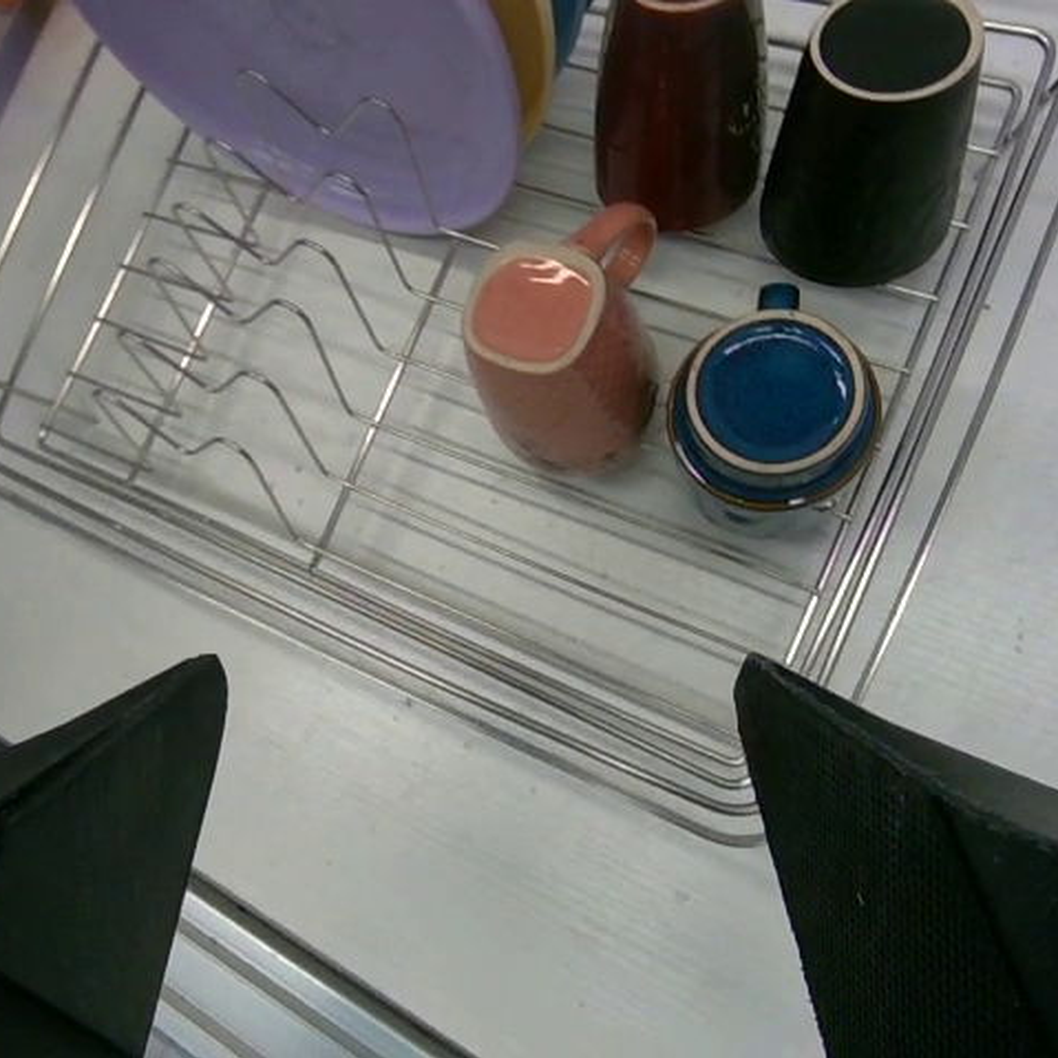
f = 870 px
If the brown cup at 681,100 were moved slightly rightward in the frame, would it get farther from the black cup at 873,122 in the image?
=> no
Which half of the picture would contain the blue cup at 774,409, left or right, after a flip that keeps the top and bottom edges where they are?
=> left
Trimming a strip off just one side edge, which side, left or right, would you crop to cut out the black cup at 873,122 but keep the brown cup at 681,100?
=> right
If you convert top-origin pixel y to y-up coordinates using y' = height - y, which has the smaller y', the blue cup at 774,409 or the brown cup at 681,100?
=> the blue cup
